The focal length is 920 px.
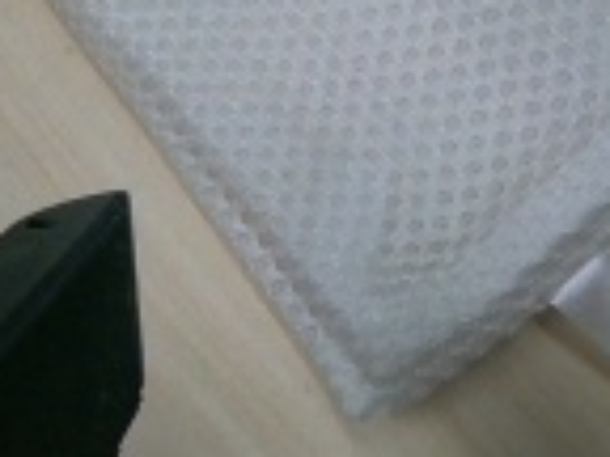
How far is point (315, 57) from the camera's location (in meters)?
0.159

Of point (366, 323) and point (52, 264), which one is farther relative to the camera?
point (366, 323)

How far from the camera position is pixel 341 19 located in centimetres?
15.8

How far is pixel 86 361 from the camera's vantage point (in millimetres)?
87

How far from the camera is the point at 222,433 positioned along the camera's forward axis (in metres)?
0.158

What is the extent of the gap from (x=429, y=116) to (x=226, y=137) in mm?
35

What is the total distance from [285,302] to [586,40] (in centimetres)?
6.6

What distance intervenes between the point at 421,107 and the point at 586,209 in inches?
1.28

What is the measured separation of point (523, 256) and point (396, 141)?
29 millimetres

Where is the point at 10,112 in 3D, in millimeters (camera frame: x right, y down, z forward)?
(-53, -22, 174)

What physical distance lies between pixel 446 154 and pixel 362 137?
15mm

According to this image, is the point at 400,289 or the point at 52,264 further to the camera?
the point at 400,289

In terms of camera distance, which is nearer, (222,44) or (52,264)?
(52,264)

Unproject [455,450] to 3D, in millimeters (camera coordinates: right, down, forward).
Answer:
(25, 36, 148)

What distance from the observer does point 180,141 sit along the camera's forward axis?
0.537 feet

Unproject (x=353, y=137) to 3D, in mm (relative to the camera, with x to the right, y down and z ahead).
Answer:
(9, -15, 155)

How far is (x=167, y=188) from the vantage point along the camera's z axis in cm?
16.5

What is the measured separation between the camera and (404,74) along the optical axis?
15.5cm

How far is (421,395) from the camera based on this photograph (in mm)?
150

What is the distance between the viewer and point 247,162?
0.159 m
